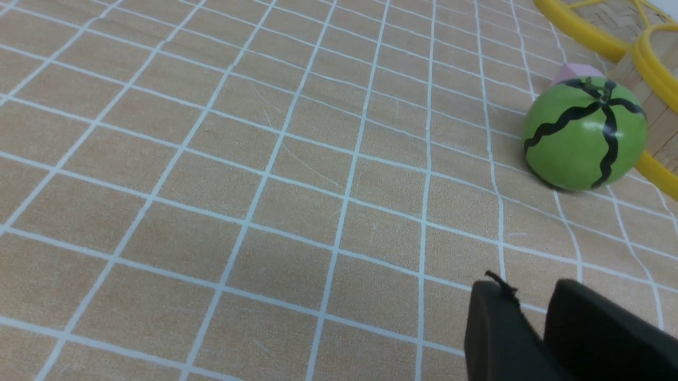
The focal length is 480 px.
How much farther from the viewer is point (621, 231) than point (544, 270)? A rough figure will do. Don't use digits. two inches
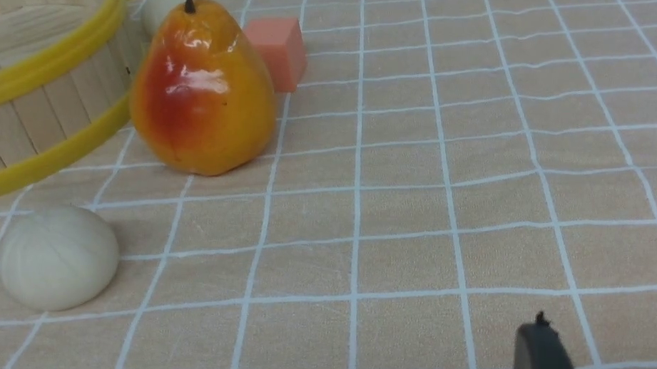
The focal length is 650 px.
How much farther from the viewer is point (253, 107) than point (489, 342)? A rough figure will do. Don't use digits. four inches
